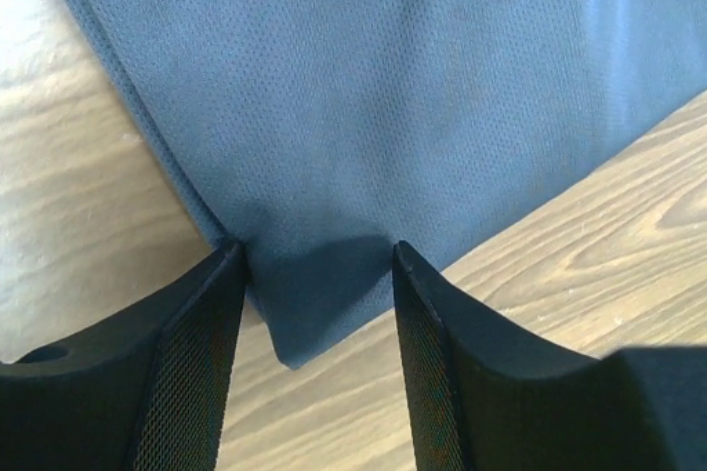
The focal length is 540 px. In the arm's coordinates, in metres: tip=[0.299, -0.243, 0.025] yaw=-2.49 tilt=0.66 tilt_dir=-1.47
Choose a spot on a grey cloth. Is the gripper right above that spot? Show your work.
Grey cloth: pixel (366, 47)
Going straight down, the gripper lands at: (305, 242)
Gap right in the image: about 0.018 m
Gap up in the image: about 0.054 m
Image right, in the arm's axes = (cos(yaw), sin(yaw)) = (cos(-2.49), sin(-2.49)) = (-0.795, -0.606)
Image up, in the arm's axes = (-sin(yaw), cos(yaw)) = (0.606, -0.795)
Move = gap right * image right + gap up * image up = 0.018 * (-0.795, -0.606) + 0.054 * (0.606, -0.795) = (0.018, -0.054) m
Goal = tip + move = (0.299, -0.243) + (0.018, -0.054) = (0.317, -0.297) m
Distance to move = sqrt(0.018^2 + (-0.054)^2) = 0.057 m
Lined up (within 0.02 m)? 0.057 >= 0.02, so no
